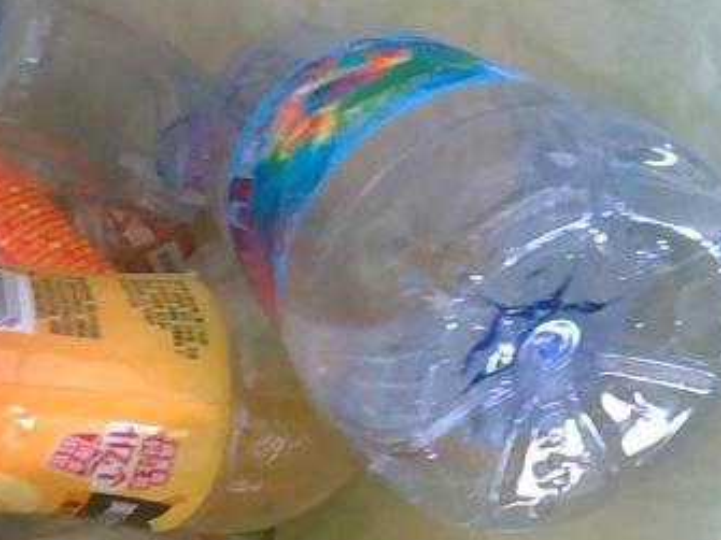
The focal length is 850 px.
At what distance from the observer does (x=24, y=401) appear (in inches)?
5.44

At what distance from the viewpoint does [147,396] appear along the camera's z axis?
0.490 ft

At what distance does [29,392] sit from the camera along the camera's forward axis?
0.139m

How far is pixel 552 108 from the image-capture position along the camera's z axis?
142 millimetres

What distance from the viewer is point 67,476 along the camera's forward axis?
0.145 meters

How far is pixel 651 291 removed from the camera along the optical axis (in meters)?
0.135
